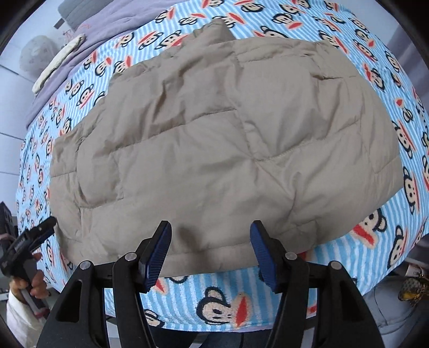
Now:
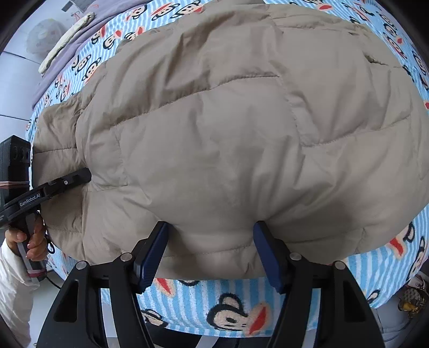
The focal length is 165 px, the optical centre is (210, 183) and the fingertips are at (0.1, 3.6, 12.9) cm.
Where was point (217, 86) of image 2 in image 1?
[190, 122]
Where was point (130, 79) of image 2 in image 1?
[126, 116]
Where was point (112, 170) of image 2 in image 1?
[111, 186]
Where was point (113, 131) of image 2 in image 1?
[113, 155]
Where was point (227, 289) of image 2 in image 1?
[210, 283]
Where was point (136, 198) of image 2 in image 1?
[130, 209]
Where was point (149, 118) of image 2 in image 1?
[141, 146]
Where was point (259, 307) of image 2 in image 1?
[239, 297]
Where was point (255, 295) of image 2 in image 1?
[234, 286]
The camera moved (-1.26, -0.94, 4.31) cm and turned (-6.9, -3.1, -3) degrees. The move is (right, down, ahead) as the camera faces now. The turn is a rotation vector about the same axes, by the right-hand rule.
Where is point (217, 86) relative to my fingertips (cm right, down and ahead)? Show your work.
Match in image 1: (190, 122)
Lens distortion: too large to triangulate
Depth ≈ 10.6 cm
Right of the camera ≈ 0.5 cm
Down from the camera ≈ -7.1 cm
From the fingertips = (right, down, depth) − fingertips = (0.5, -7.1, 10.6) − (0.1, 3.6, 12.9) = (0.4, -10.7, -2.3) cm
Is that point where the fingertips would close? no
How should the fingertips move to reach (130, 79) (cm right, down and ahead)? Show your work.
Match in image 1: (126, 116)
Lens distortion: too large to triangulate
Depth ≈ 11.1 cm
Right of the camera ≈ -7.0 cm
Down from the camera ≈ -9.1 cm
From the fingertips = (right, down, depth) − fingertips = (-7.0, -9.1, 11.1) − (0.1, 3.6, 12.9) = (-7.1, -12.7, -1.8) cm
Is that point where the fingertips would close? no
